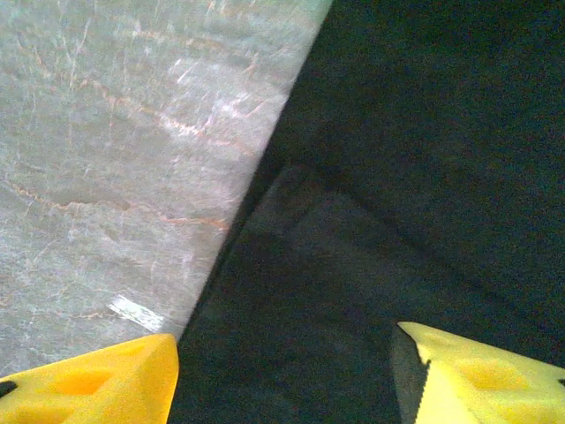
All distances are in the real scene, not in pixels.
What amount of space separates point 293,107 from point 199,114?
0.048 m

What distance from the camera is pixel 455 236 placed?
0.626 feet

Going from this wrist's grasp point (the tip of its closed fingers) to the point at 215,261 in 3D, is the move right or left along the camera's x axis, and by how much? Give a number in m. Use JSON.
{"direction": "left", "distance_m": 0.034}

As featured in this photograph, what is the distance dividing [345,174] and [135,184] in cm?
10.8

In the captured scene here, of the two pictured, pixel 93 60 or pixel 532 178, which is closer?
pixel 93 60

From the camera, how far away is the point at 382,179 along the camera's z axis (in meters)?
0.185

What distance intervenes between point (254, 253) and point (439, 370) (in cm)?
12.4

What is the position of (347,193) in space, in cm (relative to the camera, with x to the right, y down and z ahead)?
(3.7, -1.0, 18.4)

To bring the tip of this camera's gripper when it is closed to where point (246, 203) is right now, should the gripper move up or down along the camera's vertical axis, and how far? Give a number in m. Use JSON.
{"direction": "up", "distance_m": 0.040}

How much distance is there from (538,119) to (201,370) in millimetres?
228

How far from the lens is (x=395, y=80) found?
180 millimetres

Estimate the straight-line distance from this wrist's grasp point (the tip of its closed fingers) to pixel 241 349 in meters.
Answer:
0.103

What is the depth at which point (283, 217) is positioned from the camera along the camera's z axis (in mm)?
183

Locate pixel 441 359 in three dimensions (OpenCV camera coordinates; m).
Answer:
(0.033, 0.030, 0.070)

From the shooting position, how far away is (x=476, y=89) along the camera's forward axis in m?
0.183

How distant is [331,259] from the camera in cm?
18.7

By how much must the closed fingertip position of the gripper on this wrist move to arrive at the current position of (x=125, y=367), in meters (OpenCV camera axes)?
(-0.032, -0.003, -0.023)

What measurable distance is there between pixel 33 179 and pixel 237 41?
124mm

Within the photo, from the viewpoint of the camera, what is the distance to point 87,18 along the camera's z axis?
0.166 m

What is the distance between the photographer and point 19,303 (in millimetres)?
178

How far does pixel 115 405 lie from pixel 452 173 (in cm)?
18.4

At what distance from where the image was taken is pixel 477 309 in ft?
0.641

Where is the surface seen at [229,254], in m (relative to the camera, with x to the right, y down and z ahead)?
(-0.025, 0.022, 0.181)

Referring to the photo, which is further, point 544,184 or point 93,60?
point 544,184
